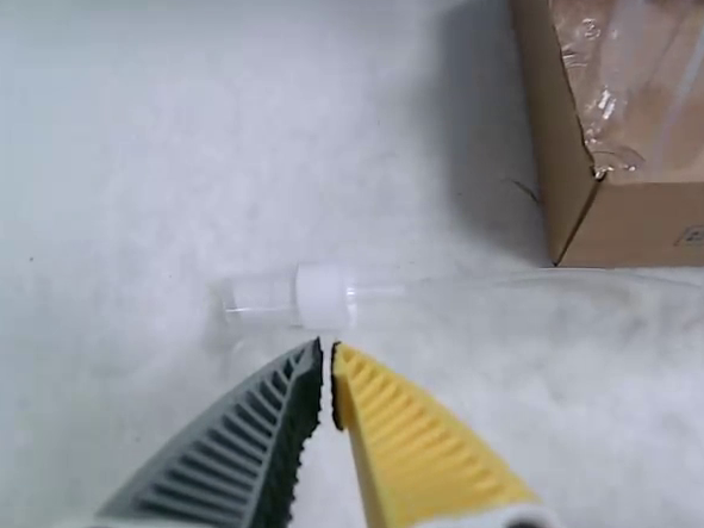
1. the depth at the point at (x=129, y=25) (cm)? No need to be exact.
27 cm
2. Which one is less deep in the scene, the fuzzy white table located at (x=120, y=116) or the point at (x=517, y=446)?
the point at (x=517, y=446)
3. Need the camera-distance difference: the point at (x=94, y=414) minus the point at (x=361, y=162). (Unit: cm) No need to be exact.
-4 cm
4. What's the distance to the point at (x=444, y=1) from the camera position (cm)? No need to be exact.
26 cm
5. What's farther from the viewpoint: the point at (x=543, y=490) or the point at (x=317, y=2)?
the point at (x=317, y=2)
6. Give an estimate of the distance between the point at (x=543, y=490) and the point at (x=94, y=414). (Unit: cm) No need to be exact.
14 cm
